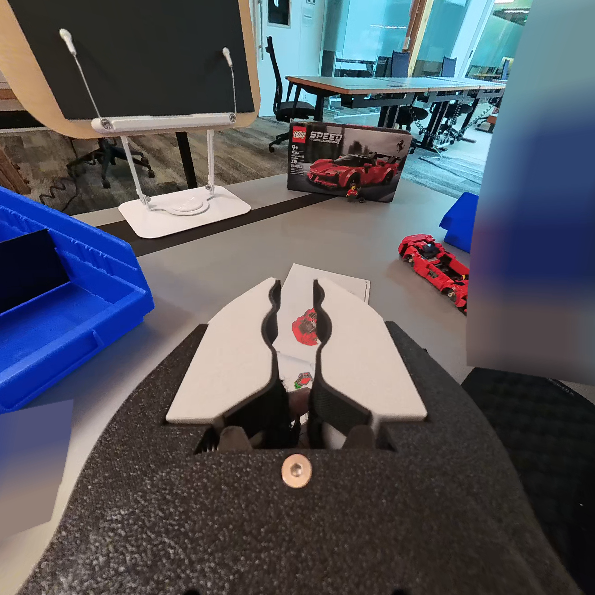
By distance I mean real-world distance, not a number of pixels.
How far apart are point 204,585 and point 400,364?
0.07 metres

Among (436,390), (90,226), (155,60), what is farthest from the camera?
(155,60)

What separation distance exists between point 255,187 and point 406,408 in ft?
2.15

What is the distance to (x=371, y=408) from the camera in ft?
0.21

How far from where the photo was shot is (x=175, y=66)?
37.0 centimetres

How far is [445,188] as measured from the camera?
104.08 inches

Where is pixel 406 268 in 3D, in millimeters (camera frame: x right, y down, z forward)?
(187, -50, 428)

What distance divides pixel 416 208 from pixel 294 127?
13.32 inches

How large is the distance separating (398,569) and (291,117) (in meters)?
3.46

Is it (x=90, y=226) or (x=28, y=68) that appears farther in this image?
(x=28, y=68)

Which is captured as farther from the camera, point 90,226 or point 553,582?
point 90,226

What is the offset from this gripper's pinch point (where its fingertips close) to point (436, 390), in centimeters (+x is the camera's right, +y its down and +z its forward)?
(3.9, 3.4, -7.5)

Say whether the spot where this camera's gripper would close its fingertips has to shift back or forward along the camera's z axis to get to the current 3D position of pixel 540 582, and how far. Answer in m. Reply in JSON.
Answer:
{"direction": "back", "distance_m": 0.105}

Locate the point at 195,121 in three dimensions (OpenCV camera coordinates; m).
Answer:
(-0.163, -0.279, 0.397)

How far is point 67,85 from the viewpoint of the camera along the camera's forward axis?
1.029 feet

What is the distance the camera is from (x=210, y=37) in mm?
384

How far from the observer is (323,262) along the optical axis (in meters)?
0.42

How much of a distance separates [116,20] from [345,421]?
20.55 inches

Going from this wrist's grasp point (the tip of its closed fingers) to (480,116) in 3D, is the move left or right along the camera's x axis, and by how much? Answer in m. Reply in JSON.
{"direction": "right", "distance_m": 3.277}

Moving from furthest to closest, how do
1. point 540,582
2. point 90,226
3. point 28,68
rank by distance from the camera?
point 28,68 > point 90,226 > point 540,582

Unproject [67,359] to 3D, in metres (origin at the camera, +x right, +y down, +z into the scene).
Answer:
(-0.205, 0.055, 0.222)

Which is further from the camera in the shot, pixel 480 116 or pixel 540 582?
pixel 480 116

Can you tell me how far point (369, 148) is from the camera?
0.55 metres

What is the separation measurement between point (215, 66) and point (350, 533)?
1.850ft

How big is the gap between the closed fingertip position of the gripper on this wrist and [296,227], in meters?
0.38

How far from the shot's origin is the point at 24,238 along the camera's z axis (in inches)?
10.88

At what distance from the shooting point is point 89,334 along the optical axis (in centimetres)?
22.9
